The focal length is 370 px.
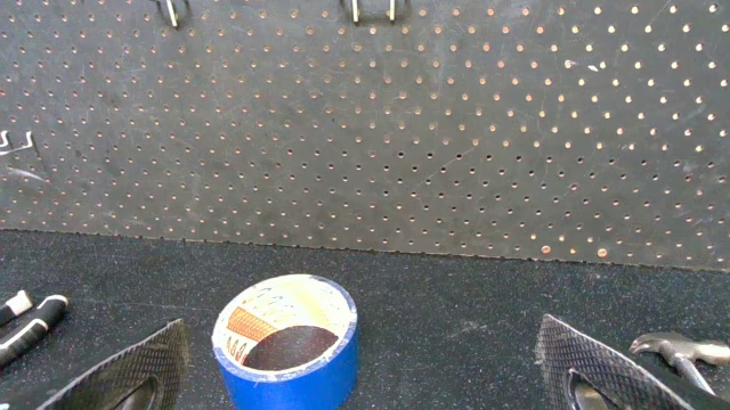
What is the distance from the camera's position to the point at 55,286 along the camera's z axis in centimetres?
34.7

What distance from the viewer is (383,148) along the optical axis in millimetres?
333

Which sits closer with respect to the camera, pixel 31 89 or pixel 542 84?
pixel 542 84

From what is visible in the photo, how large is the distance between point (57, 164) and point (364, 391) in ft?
1.27

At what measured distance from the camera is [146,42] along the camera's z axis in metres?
0.32

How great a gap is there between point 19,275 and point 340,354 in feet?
1.16

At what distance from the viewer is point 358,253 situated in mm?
376

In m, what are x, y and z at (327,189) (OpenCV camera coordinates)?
(-0.033, -0.018, 0.357)

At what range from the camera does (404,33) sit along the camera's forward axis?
29.0cm

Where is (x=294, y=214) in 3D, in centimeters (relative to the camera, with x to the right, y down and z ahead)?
(-6.8, 0.6, 37.4)

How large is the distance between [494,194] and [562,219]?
0.07 m

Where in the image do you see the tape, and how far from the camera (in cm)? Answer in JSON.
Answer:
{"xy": [289, 341], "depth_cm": 28.4}

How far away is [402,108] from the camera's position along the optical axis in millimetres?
315

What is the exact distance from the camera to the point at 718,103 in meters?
0.28

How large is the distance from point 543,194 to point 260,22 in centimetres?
28.2

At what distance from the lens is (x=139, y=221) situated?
0.40 meters

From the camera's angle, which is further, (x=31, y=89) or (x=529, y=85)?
(x=31, y=89)

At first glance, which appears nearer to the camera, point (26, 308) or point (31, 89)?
point (26, 308)
